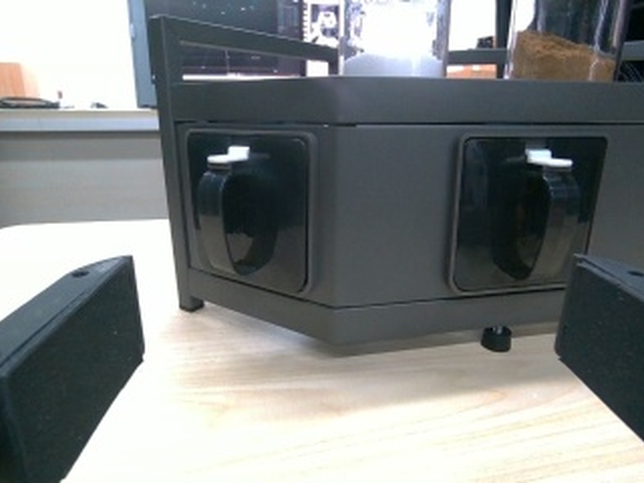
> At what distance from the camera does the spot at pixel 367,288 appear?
Approximately 0.187 m
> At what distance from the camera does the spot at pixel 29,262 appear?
Approximately 0.315 m
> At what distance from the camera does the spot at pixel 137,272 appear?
Approximately 0.303 m
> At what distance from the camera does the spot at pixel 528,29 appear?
Approximately 0.224 m
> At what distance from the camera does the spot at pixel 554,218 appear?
Approximately 0.174 m
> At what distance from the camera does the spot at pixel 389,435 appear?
Approximately 0.156 m
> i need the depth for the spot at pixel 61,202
Approximately 1.502 m
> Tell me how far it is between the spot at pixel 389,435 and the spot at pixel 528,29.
Approximately 0.206 m
